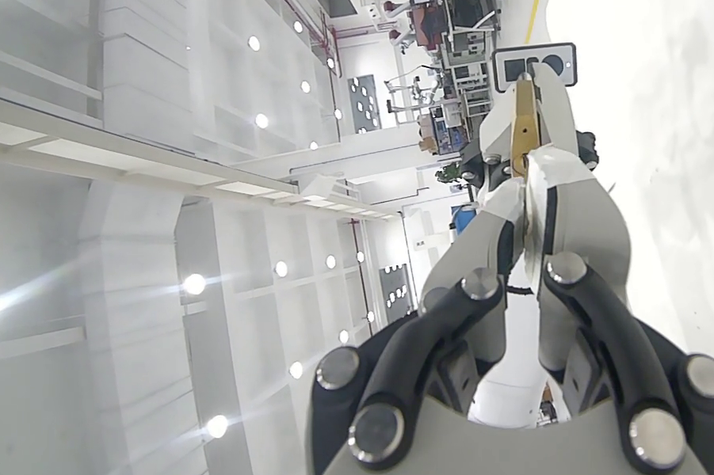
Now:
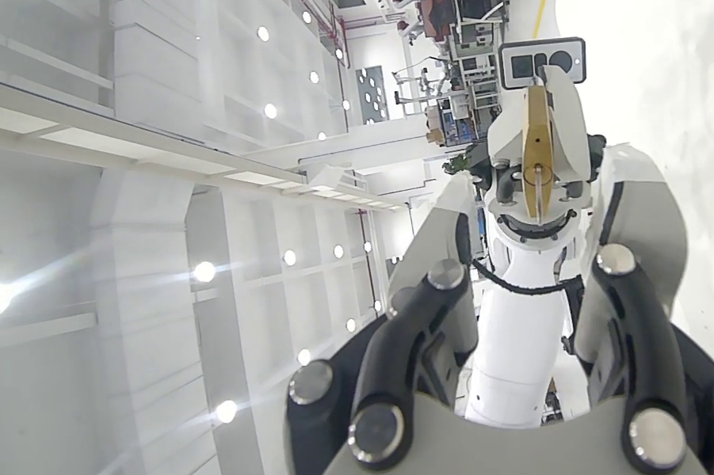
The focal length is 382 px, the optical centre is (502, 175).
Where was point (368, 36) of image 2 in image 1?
[360, 45]
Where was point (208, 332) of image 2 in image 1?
[199, 345]
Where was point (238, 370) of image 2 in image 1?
[229, 384]
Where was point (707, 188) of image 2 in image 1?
[695, 189]
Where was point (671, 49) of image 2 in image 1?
[658, 53]
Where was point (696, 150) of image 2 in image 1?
[684, 151]
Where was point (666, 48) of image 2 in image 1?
[653, 53]
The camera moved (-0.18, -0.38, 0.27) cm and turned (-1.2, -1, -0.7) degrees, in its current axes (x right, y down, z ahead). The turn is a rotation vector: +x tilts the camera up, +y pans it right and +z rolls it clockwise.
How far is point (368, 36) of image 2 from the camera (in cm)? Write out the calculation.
Match in image 1: (360, 45)
Lens distortion: small
Corrected for the turn = (360, 45) rotated by (1.2, 1, 0.7) degrees = (368, 35)
Shift in y = 35 - 36 = -1 px, too small to triangulate
Estimated depth ≈ 708.9 cm
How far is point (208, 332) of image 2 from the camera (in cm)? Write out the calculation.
Match in image 1: (199, 345)
Lens distortion: too large to triangulate
Estimated depth ≈ 435.0 cm
